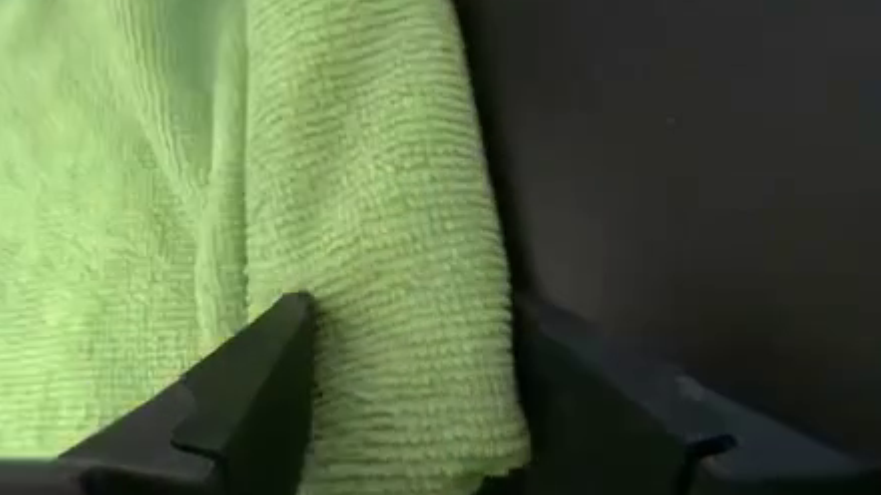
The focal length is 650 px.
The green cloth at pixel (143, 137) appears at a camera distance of 14.8 cm.
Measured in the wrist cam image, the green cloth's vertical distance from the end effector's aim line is 2.3 cm up.
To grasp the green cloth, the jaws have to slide left.
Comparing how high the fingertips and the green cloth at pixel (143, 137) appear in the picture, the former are lower.
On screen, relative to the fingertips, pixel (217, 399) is lower.
